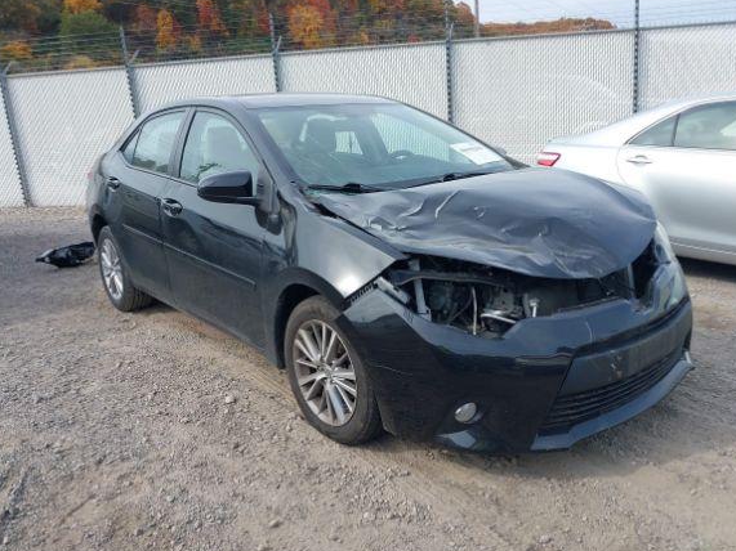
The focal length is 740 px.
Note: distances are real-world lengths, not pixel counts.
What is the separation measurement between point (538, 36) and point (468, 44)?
0.99m

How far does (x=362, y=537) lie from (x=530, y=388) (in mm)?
883

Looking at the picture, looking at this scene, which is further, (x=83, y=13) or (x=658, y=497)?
(x=83, y=13)

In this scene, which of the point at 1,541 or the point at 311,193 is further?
the point at 311,193

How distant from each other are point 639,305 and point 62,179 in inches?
465

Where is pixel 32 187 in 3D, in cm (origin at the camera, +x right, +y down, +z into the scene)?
(-593, -156, 1319)

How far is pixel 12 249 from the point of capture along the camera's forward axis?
9.16 metres

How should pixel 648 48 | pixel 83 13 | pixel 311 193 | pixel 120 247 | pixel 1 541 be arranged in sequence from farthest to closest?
pixel 83 13
pixel 648 48
pixel 120 247
pixel 311 193
pixel 1 541

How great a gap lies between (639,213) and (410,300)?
1.42 metres

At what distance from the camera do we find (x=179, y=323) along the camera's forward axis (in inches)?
218

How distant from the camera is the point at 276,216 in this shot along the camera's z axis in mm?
3719

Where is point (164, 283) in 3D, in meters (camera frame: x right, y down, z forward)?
(-1.34, 0.06, 4.90)

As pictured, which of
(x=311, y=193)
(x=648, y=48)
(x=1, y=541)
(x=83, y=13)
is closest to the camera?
(x=1, y=541)

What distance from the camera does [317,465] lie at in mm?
3390

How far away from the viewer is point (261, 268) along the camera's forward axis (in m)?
3.79

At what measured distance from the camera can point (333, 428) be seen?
3534 mm

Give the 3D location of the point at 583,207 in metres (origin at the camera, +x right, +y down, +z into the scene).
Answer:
(1.04, -0.33, 3.54)

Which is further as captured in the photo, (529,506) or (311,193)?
(311,193)

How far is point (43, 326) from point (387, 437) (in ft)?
11.3

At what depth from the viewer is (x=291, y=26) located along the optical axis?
13.5 metres

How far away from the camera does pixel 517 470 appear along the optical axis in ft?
10.7

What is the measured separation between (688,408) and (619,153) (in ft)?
9.90

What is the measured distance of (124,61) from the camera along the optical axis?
12.2 m
